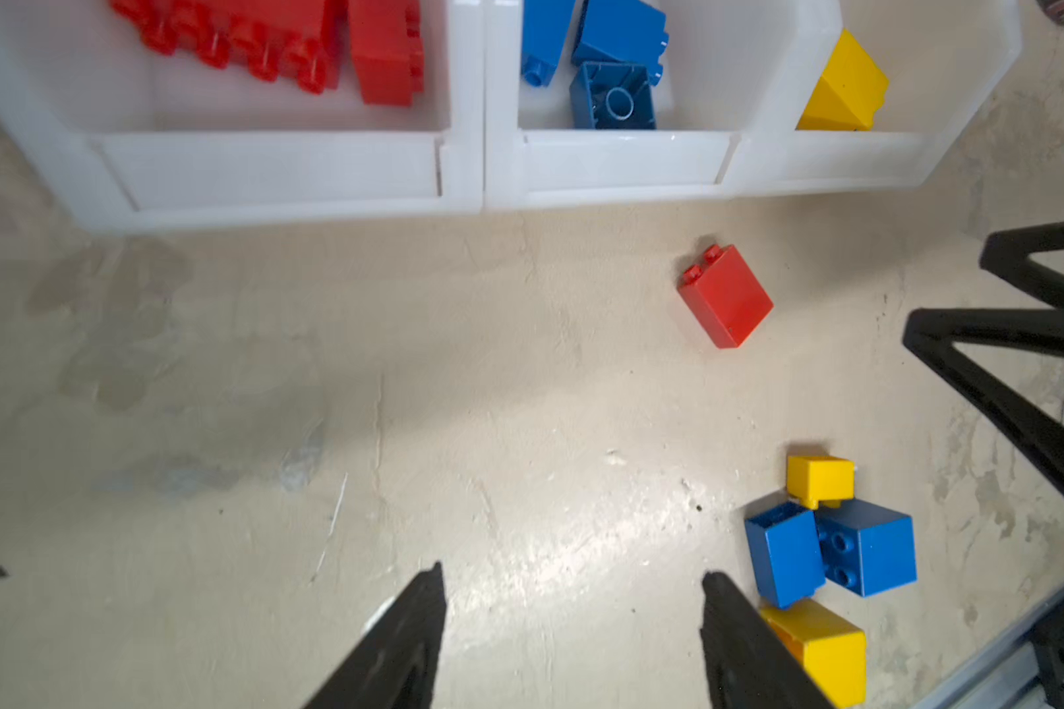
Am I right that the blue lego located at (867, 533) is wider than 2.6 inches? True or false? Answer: False.
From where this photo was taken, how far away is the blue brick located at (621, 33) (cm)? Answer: About 20.4 centimeters.
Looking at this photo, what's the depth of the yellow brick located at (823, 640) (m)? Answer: About 0.211 meters.
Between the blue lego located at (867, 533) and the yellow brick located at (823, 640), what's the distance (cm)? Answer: About 5.3 centimeters.
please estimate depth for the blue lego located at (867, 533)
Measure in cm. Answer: About 22.1 centimeters.
